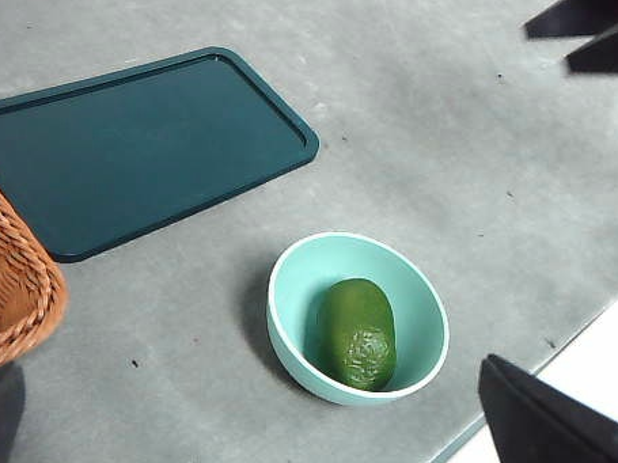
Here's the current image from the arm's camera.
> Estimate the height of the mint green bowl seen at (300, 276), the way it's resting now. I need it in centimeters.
Approximately 5 cm
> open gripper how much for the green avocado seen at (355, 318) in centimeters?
Approximately 5 cm
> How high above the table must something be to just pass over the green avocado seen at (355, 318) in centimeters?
Approximately 5 cm
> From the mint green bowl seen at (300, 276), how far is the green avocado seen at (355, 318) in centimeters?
Approximately 6 cm
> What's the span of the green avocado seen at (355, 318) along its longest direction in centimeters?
Approximately 7 cm
